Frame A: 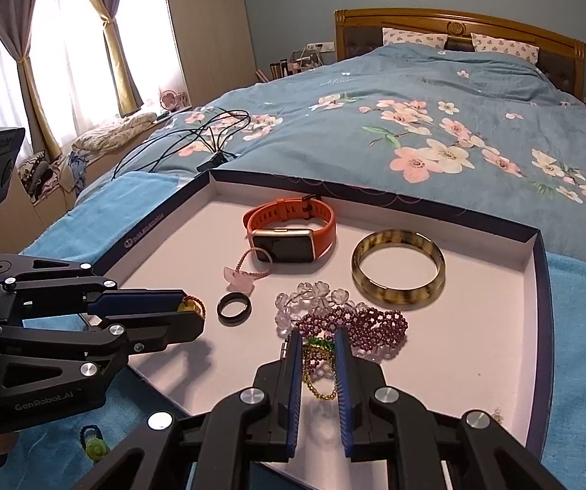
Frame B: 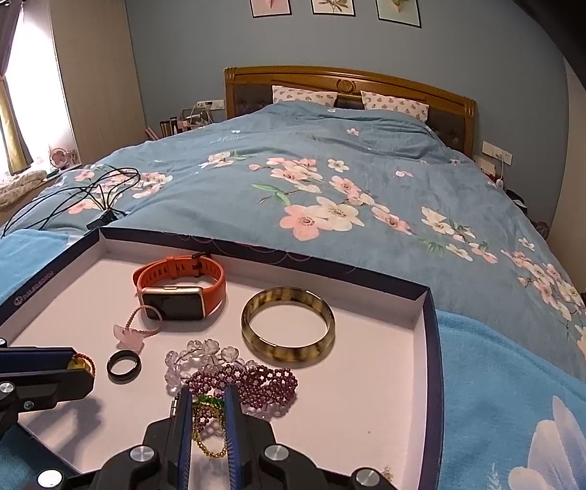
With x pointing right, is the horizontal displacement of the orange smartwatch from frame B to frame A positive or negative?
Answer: positive
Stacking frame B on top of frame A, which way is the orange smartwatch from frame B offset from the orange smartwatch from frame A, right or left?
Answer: left
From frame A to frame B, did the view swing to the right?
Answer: yes
